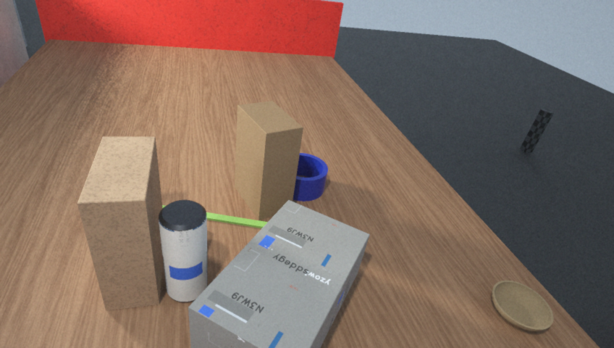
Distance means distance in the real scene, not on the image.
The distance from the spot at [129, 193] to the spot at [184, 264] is 4.4 inches.
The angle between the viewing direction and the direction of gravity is 56 deg.
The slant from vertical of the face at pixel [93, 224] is 0 deg.
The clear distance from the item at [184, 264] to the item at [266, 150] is 5.6 inches.
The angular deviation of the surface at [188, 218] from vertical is 90 deg.
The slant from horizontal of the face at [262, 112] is 0 deg.
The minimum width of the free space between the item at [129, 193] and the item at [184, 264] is 0.3 inches.
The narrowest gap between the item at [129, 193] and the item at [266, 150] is 5.7 inches.
